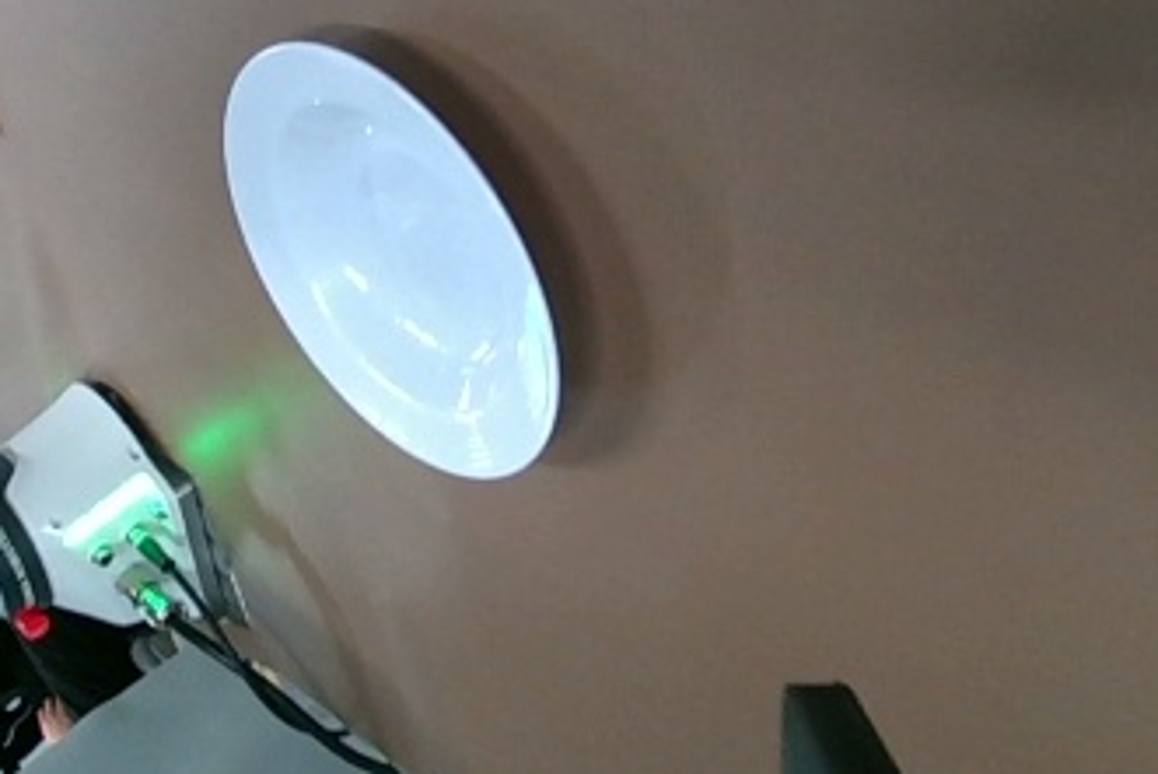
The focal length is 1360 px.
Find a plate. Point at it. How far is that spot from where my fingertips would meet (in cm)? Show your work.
Where the fingertips would meet: pixel (388, 705), depth ≈ 16.4 cm
Plate: pixel (390, 257), depth ≈ 64.8 cm
Forward = object depth - fingertip depth = 64.8 - 16.4 = 48.4 cm
Right of the fingertips ≈ -3.1 cm
Down from the fingertips ≈ -3.8 cm
Total distance = √(forward² + right² + down²) = √(48.4² + (-3.1)² + (-3.8)²) = 48.6 cm
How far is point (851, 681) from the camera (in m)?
0.549
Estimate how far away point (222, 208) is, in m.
0.782
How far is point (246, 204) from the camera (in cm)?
67.7
